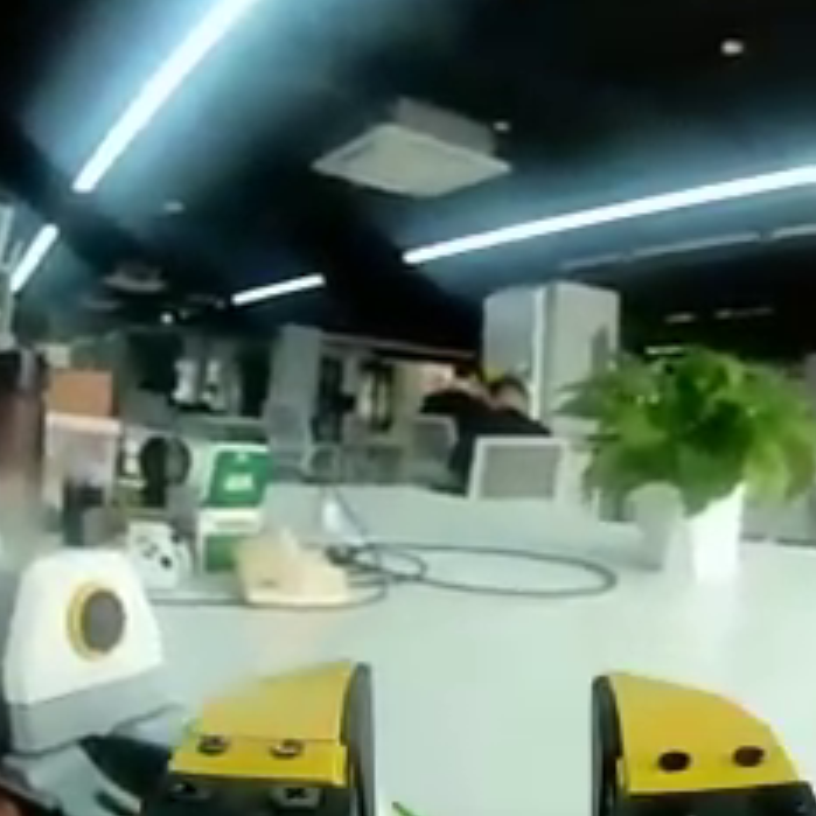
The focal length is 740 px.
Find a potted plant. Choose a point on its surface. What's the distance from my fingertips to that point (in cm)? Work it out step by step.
Where the fingertips would meet: at (572, 627), depth ≈ 12.8 cm
Potted plant: at (698, 429), depth ≈ 88.5 cm
Forward = object depth - fingertip depth = 88.5 - 12.8 = 75.7 cm
Right of the fingertips ≈ 21.9 cm
Down from the fingertips ≈ 7.3 cm
Total distance = √(forward² + right² + down²) = √(75.7² + 21.9² + 7.3²) = 79.1 cm
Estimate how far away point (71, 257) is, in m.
5.329
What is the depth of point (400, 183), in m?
4.468
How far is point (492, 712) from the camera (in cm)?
45.3
